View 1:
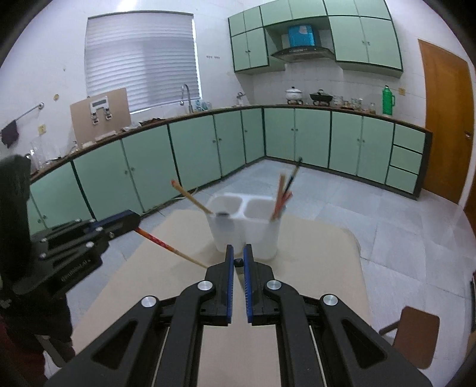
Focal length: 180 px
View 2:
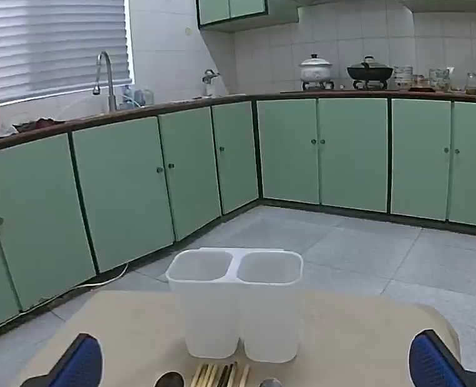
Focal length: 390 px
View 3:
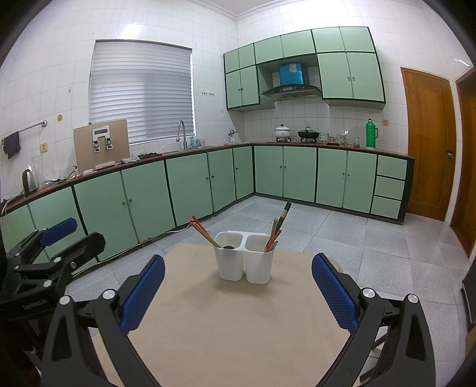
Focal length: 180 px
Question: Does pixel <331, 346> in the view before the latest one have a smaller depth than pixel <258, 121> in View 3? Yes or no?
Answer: yes

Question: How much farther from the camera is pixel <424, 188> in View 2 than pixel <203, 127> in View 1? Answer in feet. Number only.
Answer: 1.2

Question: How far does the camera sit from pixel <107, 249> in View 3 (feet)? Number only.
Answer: 4.0

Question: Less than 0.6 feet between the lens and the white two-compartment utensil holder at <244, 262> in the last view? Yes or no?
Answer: no

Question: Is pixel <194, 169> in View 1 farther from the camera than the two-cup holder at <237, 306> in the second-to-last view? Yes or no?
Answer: yes

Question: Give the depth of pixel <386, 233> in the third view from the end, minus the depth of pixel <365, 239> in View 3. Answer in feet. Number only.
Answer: -1.2

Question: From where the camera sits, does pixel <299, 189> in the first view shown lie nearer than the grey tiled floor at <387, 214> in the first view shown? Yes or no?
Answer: no

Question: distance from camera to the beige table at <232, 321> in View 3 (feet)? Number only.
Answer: 1.1

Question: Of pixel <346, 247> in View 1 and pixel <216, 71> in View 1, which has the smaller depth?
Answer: pixel <346, 247> in View 1

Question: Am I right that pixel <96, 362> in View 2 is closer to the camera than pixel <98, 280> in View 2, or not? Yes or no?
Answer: yes

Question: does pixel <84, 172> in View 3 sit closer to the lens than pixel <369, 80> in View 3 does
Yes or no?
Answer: yes

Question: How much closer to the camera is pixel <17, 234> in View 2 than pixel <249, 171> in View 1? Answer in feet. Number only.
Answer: 2.7

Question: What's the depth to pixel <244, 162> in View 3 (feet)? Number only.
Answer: 7.9

